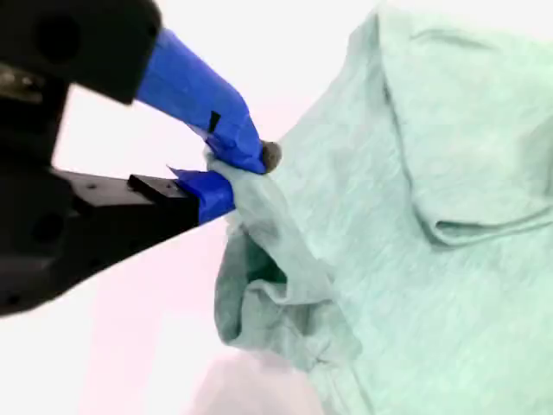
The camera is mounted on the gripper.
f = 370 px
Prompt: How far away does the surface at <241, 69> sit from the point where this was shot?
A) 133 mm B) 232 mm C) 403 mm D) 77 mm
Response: B)

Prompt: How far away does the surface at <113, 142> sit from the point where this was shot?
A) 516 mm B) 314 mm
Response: B)

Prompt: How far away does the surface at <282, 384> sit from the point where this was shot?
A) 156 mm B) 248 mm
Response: A)

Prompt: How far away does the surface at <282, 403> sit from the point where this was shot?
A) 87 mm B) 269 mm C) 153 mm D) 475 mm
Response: C)

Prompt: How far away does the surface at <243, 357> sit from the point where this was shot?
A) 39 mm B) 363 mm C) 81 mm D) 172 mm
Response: D)

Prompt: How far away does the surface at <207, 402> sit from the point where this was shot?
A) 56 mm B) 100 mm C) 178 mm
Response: C)

